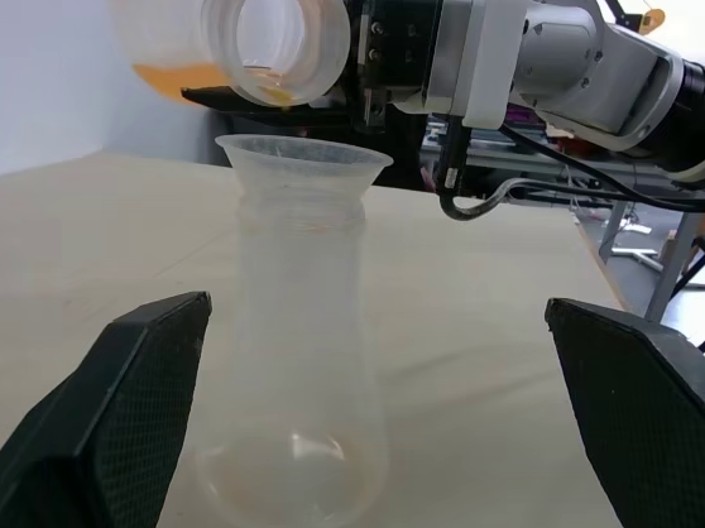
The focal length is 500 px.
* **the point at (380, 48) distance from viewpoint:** 20.7cm
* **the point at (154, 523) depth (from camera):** 7.0cm
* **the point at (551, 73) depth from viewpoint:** 24.6cm
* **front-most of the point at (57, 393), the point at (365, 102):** the point at (57, 393)
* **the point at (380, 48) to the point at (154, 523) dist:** 19.1cm
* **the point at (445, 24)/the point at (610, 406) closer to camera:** the point at (610, 406)
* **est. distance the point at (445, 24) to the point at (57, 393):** 19.9cm
